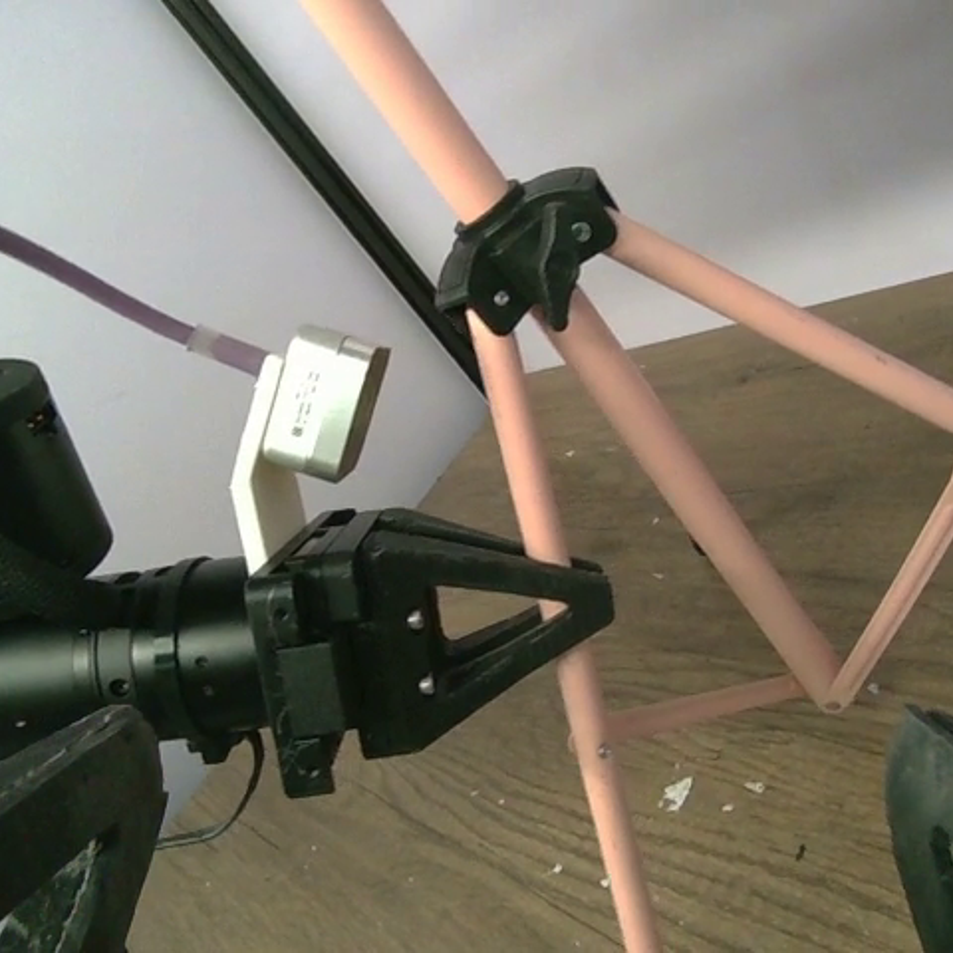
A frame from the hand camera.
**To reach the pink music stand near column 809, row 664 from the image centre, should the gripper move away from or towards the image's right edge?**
towards

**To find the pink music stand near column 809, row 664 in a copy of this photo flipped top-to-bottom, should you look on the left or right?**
right

